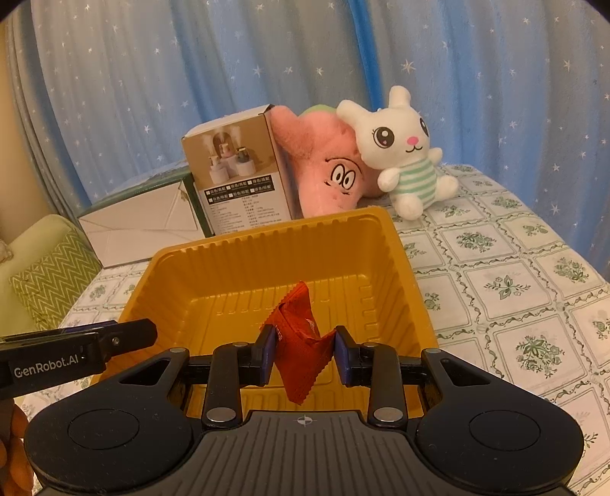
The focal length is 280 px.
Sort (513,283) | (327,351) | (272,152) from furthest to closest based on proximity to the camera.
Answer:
(272,152)
(513,283)
(327,351)

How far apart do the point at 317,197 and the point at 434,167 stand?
184 millimetres

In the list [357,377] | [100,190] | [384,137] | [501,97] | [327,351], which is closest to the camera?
[357,377]

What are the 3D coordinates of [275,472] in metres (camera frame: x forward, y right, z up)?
(0.041, -0.005, -0.037)

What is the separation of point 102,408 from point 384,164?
0.39 meters

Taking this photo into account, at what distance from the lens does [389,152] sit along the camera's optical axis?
34.4 cm

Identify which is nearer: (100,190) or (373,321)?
(373,321)

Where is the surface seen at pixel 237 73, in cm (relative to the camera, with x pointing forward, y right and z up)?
(55.9, -15.9, 45.3)

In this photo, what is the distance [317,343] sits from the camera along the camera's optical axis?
5.11 inches

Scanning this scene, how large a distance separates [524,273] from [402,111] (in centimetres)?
26.5

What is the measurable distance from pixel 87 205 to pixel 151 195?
3.248ft

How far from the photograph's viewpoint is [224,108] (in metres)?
0.66

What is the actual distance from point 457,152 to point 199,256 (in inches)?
21.63

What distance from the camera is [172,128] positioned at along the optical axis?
0.68 metres

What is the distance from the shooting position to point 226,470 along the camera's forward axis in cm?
4.0

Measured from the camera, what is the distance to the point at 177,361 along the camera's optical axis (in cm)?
8.1

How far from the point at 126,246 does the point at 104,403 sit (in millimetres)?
493

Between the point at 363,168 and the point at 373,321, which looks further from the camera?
the point at 363,168

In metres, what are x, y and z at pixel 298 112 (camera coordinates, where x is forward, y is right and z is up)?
(0.589, -0.013, 0.345)

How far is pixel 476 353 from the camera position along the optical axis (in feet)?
0.67

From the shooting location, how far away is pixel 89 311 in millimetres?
376

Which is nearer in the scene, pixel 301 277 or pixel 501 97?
pixel 301 277

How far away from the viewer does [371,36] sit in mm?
411
